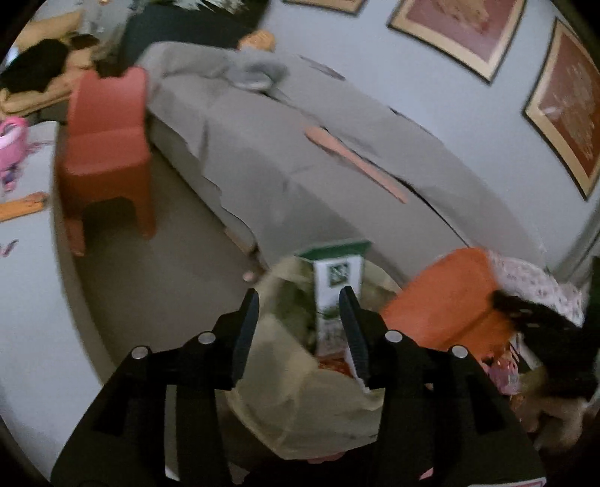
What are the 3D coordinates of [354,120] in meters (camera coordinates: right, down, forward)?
(0.278, -0.588, 1.005)

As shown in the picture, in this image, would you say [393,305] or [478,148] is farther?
[478,148]

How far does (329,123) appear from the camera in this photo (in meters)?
1.068

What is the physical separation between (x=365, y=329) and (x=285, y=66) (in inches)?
57.08

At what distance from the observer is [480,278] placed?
0.588 ft

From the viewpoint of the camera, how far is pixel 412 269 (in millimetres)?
509

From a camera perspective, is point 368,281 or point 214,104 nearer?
point 368,281

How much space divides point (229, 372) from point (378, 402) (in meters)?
0.145

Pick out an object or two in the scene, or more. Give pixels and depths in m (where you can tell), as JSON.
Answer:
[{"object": "white table", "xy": [26, 300]}, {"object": "pink toy", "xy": [11, 142]}, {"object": "green-and-white carton", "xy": [336, 292]}, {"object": "olive-beige bag", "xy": [285, 393], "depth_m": 0.144}]

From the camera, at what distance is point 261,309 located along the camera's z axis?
0.650 ft

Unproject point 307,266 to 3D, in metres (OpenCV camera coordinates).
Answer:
(0.011, 0.030, 0.254)

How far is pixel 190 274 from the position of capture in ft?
2.343

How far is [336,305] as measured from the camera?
245 millimetres

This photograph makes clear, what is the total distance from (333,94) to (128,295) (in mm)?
1251

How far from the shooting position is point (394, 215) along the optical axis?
64.8 centimetres

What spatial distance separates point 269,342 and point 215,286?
0.613m

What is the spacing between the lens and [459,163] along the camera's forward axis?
0.811m

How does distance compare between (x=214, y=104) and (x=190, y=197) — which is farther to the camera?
(x=190, y=197)
